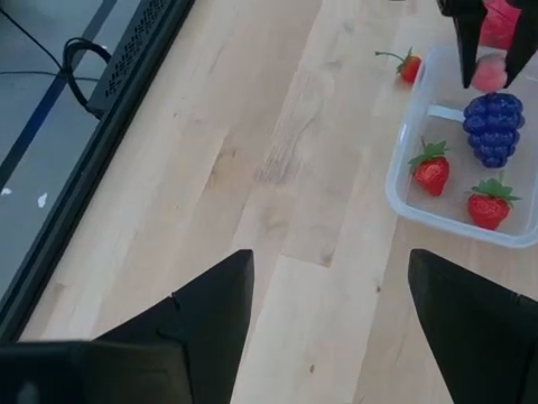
Sanity check: how long is the purple grape-like fruit really?
A: 63 mm
B: 92 mm
A
How far away from the viewer does the purple grape-like fruit sit?
A: 79 mm
B: 124 mm
C: 194 mm
D: 304 mm
D
Find the real distance, not the image one, between the red toy strawberry located at (491, 200) and the purple grape-like fruit located at (493, 122).
A: 45 mm
B: 66 mm
B
